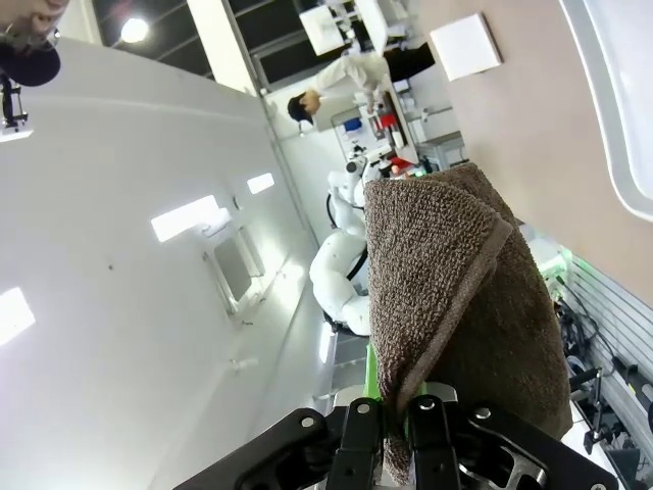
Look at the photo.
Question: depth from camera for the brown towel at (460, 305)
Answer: Around 107mm

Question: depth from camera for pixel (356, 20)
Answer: Around 4189mm

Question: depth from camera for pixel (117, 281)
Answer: Around 1936mm

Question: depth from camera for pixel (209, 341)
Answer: Around 2633mm

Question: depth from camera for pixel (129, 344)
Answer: Around 1873mm

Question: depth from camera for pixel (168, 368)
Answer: Around 2123mm

